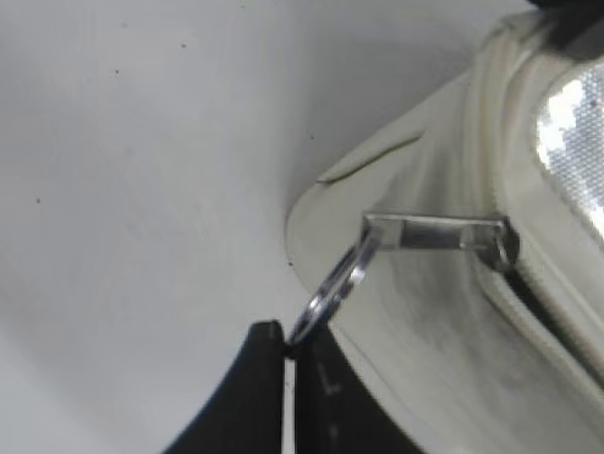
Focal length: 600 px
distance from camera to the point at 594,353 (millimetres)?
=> 127 mm
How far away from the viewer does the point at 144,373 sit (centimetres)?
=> 23.0 cm
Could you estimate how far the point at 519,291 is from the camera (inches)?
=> 5.1 in
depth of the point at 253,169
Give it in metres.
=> 0.254 m
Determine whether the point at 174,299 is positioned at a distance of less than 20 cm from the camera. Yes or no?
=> no
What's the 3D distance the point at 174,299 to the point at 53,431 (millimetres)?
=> 63 mm
